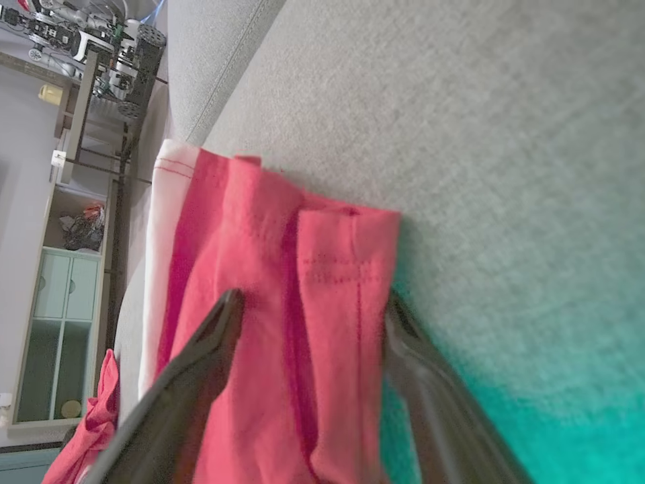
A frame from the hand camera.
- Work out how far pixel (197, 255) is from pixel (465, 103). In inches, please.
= 5.1
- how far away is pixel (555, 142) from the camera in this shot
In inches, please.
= 3.0
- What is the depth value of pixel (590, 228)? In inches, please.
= 2.8
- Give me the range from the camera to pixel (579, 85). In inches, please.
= 2.9
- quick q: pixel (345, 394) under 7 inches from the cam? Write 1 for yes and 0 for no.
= 1
